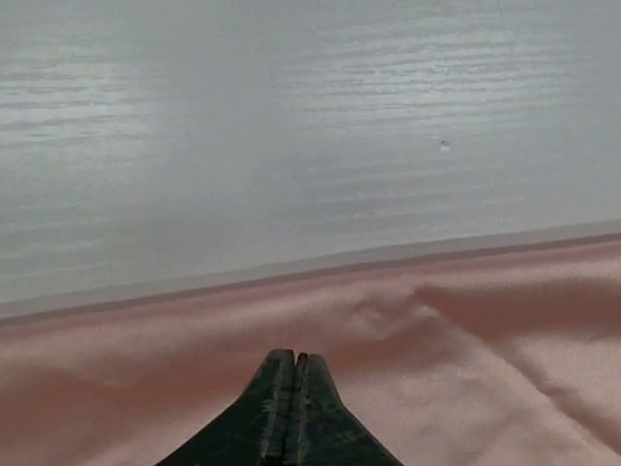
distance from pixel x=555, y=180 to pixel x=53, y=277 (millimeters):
163
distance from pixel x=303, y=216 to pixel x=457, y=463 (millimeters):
104
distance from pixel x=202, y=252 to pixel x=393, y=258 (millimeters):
62
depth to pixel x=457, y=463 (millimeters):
209
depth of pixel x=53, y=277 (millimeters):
181
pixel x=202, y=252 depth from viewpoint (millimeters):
187
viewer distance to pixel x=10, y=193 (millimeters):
174
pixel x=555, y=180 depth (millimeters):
204
